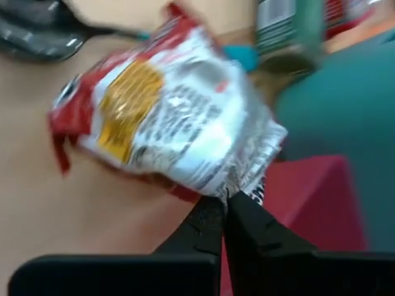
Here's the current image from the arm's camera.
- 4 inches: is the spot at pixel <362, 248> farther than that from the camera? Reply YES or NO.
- YES
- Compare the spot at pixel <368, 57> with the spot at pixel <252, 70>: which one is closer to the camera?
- the spot at pixel <368, 57>
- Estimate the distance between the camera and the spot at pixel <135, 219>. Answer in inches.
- 6.0 inches
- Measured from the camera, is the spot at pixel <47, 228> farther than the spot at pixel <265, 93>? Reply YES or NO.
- NO
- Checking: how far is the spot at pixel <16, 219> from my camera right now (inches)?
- 4.6 inches
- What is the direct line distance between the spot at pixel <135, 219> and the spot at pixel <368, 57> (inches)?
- 7.1 inches
